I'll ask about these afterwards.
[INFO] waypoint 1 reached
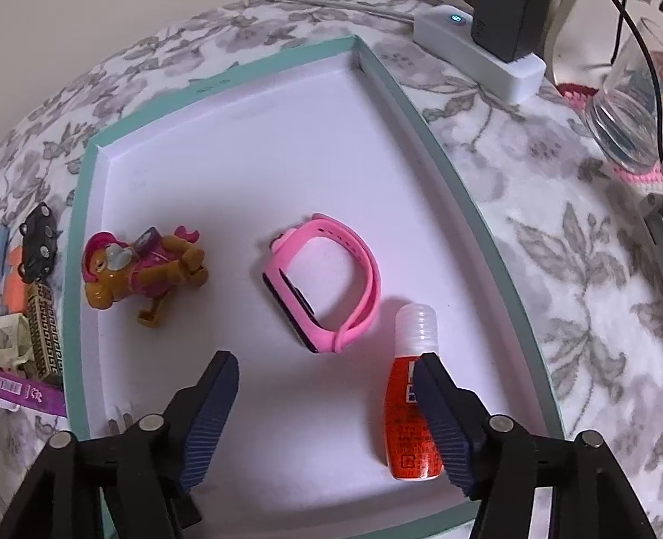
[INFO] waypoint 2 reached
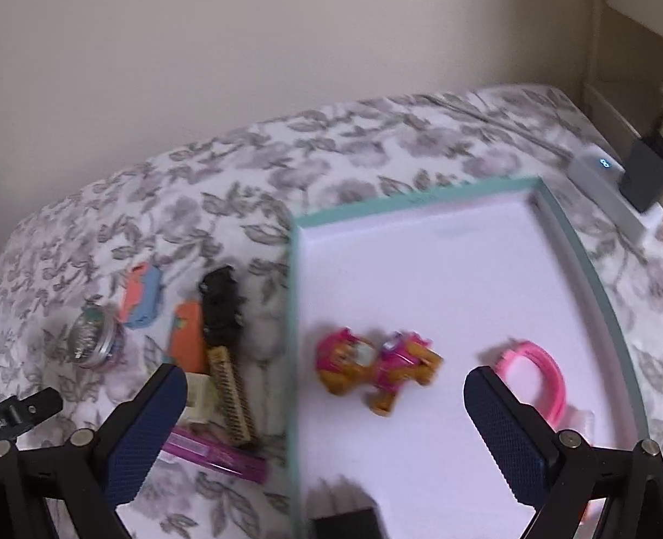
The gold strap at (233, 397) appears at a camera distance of 9 inches.
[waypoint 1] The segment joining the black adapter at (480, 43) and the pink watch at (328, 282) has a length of 8 inches.
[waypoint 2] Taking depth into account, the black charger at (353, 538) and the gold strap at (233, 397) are 5 inches apart.
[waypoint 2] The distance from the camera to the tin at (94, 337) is 11 inches.
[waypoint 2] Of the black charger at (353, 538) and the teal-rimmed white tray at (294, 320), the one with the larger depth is the teal-rimmed white tray.
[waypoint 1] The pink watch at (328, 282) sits 7 inches from the camera.
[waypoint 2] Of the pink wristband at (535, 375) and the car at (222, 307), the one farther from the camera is the car.
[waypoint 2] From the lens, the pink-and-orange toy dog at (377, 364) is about 8 inches away.
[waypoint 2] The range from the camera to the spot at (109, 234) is 16 inches.
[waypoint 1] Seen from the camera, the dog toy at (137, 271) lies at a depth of 6 inches.
